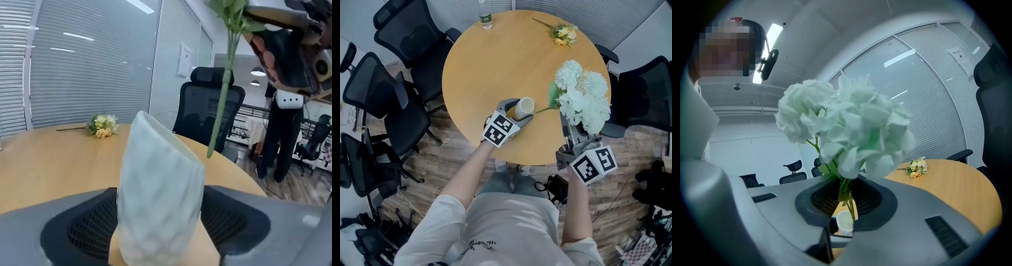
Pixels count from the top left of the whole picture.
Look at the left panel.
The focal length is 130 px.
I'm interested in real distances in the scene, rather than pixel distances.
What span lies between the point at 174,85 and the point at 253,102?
2638 millimetres

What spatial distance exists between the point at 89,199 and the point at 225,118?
924 millimetres

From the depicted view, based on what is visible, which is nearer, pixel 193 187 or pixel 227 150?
pixel 193 187

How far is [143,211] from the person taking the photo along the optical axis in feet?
0.215

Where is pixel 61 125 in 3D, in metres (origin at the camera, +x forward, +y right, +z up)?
(0.590, -0.595, 0.036)

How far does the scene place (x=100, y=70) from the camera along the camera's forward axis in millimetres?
806

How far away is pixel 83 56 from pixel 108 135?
0.614m

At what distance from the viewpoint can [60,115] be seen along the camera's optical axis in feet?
2.189

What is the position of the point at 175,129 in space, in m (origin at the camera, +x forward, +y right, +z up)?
(1.086, 0.080, 0.032)

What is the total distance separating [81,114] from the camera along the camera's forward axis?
79.1 cm

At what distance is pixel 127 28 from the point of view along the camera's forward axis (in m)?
0.855

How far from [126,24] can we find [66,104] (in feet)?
2.653

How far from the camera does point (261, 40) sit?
109 millimetres

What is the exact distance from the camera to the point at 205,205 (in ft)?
0.273

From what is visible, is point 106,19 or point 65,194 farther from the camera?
point 106,19

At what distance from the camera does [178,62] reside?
162.2cm

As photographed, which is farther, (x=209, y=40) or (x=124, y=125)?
(x=209, y=40)
